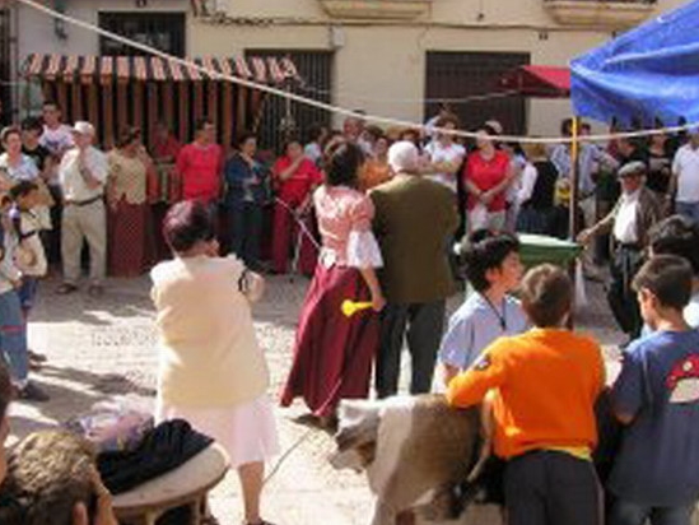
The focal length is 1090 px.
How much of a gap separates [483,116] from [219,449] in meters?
15.3

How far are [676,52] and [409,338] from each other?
6.91ft

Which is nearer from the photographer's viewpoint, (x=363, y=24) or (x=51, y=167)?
(x=51, y=167)

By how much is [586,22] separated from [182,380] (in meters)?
15.4

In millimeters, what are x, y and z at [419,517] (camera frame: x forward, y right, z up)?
(3758, 239, -874)

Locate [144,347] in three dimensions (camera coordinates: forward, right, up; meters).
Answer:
(8.44, -1.59, -0.66)

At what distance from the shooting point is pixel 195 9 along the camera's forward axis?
16921mm

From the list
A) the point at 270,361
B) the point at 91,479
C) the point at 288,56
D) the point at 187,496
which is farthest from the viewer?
the point at 288,56

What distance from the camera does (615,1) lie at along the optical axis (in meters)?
18.3

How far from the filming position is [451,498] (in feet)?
12.1

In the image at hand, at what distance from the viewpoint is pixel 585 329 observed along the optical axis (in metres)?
9.64

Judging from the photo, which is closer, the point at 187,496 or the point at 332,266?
the point at 187,496

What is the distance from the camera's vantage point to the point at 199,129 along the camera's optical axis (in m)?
11.9

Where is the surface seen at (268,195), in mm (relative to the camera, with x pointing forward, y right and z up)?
(11964, -894, 733)

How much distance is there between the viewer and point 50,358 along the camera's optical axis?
799 centimetres

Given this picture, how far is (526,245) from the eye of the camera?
6.84 metres

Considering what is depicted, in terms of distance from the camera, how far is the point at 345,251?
6.02m

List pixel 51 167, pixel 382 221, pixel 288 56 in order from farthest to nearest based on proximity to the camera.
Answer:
pixel 288 56
pixel 51 167
pixel 382 221

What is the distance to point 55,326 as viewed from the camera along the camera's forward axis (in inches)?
357

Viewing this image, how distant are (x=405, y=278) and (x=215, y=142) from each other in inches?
273

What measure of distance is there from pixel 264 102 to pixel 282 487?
30.3ft

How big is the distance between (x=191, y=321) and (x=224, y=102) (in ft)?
28.9

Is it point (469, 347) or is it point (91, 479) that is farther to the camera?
point (469, 347)
